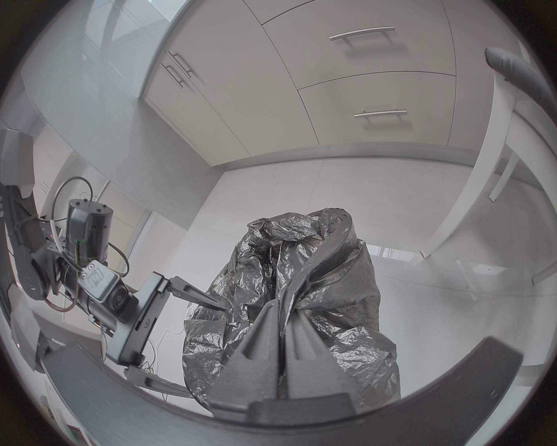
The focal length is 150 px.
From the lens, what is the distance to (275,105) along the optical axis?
43.7 centimetres

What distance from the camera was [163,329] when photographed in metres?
0.583

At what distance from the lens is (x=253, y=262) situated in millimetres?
209

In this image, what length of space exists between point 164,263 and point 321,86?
4.147 feet

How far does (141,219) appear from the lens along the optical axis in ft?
5.036

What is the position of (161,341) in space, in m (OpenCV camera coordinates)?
(-0.634, 0.640, 0.551)

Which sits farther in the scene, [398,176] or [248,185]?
[248,185]

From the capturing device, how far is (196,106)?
0.517 m

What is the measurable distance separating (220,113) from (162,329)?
112.1 cm

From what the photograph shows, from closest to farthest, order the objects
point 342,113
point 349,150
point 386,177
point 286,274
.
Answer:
point 286,274 → point 342,113 → point 386,177 → point 349,150

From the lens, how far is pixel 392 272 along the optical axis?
31.9cm

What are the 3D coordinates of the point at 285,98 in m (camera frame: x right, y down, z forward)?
(0.022, -0.402, 0.403)

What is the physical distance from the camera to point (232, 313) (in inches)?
6.07

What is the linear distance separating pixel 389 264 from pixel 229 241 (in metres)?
0.624

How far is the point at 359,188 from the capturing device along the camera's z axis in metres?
0.481

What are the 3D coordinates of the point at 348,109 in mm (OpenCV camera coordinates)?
(211, -338, 360)

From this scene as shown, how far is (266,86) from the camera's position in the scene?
1.248 ft

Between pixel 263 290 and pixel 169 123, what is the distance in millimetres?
1021

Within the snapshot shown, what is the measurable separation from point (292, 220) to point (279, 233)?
0.085 feet

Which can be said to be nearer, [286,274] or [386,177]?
[286,274]

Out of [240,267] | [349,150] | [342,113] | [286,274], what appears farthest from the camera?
[349,150]

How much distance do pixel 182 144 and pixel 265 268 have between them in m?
0.973

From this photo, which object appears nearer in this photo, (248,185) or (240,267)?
(240,267)
